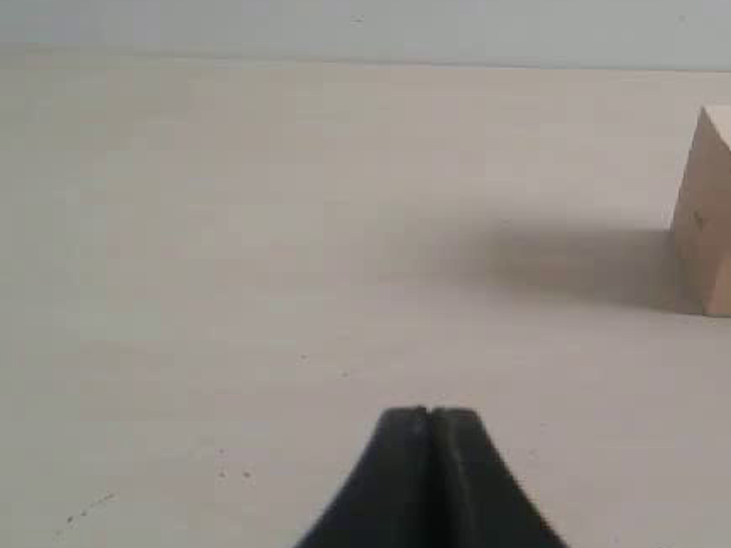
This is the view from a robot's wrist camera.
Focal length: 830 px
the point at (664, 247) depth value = 0.454m
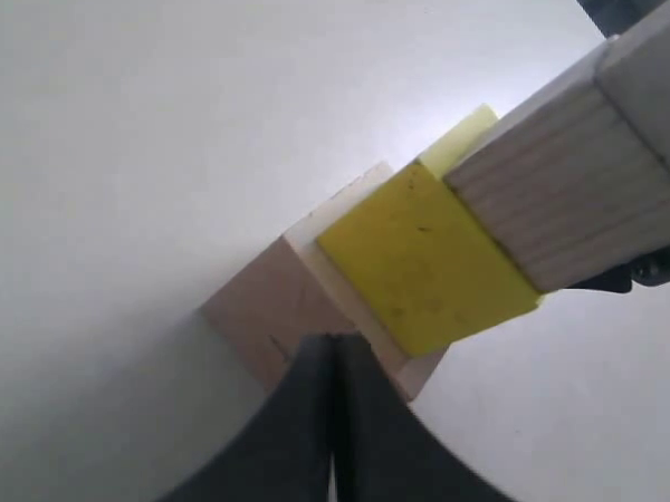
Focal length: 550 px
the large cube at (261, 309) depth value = 0.232m
